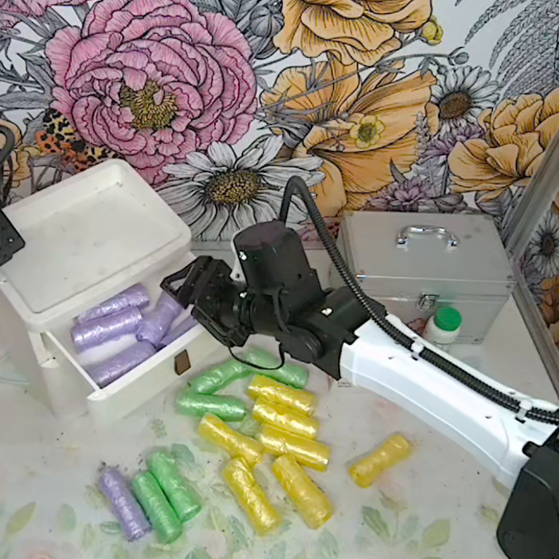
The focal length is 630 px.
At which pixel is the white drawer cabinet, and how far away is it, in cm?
(70, 231), 93.3 cm
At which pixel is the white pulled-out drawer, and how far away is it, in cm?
(52, 342), 81.6 cm
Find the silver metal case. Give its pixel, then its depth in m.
(399, 257), 1.014 m
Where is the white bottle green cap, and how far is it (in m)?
(443, 327), 1.000 m
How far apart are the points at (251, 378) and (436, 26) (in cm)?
60.9
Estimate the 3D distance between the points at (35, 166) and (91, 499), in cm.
59.3
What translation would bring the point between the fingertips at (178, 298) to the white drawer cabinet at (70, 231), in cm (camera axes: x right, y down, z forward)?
-16.1, -9.9, 10.6
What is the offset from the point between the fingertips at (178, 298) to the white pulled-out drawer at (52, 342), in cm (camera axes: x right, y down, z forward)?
-16.3, 5.8, -1.1
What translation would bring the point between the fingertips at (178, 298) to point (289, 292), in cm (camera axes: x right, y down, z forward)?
11.6, -0.4, -19.4
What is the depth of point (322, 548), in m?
0.868
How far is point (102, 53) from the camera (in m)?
0.973
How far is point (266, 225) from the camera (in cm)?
66.1
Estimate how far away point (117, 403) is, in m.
0.773
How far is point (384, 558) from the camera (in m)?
0.863
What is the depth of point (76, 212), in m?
0.952
